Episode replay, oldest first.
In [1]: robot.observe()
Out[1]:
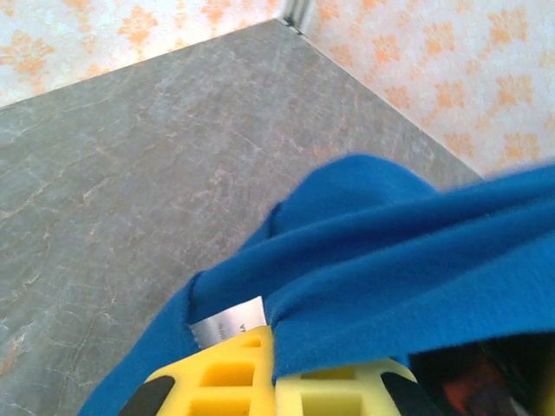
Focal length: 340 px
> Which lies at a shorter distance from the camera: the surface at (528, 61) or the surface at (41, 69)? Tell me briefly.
Closer: the surface at (41, 69)
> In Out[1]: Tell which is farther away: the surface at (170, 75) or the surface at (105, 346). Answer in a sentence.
The surface at (170, 75), it's more distant.
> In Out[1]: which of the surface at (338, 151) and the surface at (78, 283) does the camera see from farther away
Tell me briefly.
Looks like the surface at (338, 151).
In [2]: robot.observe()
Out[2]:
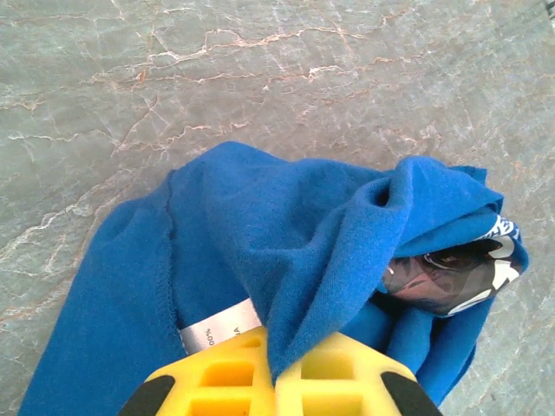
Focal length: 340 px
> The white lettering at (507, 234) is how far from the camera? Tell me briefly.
Depth: 7.9 inches.
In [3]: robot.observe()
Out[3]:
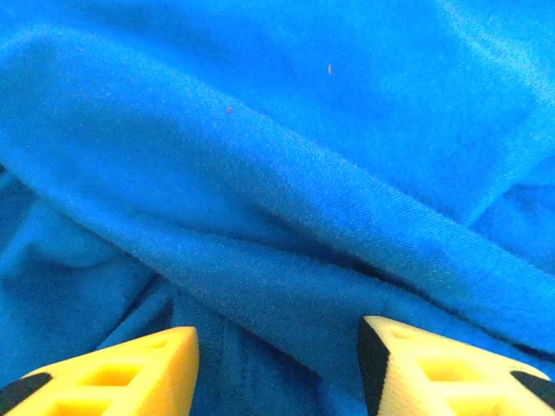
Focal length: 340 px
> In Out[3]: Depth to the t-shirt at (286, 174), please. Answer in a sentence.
It's about 3.2 inches away.
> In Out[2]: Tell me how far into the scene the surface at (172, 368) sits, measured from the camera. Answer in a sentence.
That's 2.7 inches.
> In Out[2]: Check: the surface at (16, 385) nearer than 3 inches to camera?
no
